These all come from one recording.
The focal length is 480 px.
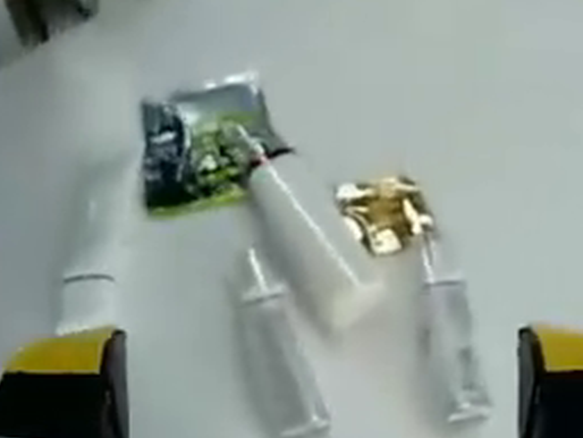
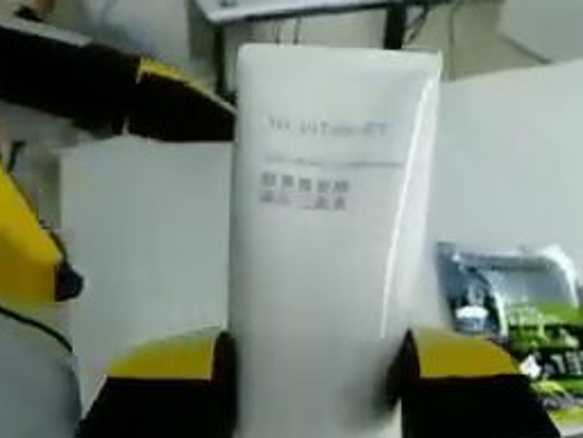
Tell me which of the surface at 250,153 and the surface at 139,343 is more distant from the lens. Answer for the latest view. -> I'd go with the surface at 139,343.
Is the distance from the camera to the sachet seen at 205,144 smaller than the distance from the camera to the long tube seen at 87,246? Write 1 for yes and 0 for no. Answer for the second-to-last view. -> 0
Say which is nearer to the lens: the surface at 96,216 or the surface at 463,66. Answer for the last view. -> That would be the surface at 96,216.
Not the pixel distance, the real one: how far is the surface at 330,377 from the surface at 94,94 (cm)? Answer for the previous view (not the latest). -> Straight line: 38.0 cm.
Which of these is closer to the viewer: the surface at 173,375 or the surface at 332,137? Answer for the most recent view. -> The surface at 173,375 is closest.
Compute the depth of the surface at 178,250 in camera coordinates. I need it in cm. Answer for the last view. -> It's roughly 35.8 cm from the lens.
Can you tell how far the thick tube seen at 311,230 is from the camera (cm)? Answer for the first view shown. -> It's about 28.8 cm away.
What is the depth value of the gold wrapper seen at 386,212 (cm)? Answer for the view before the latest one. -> 33.9 cm from the camera.
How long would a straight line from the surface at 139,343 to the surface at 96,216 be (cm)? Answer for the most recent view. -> That's roughly 13.5 cm.
